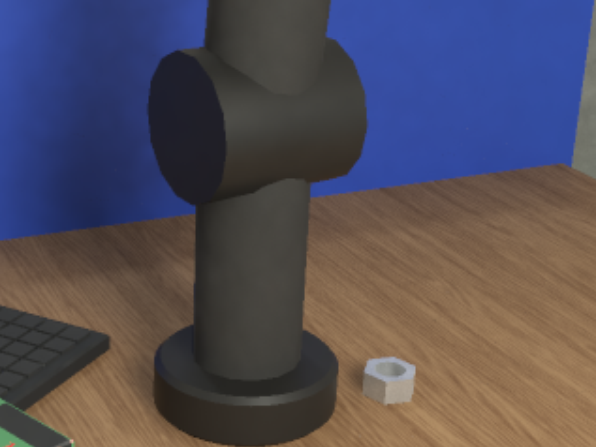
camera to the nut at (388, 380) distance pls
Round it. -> About 86 cm
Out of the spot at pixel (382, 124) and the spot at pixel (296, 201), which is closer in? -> The spot at pixel (296, 201)
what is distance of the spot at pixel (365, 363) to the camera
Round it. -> About 91 cm
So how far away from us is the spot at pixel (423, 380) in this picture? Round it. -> About 90 cm
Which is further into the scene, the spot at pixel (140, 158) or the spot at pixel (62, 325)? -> The spot at pixel (140, 158)
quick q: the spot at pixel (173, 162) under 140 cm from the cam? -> Yes
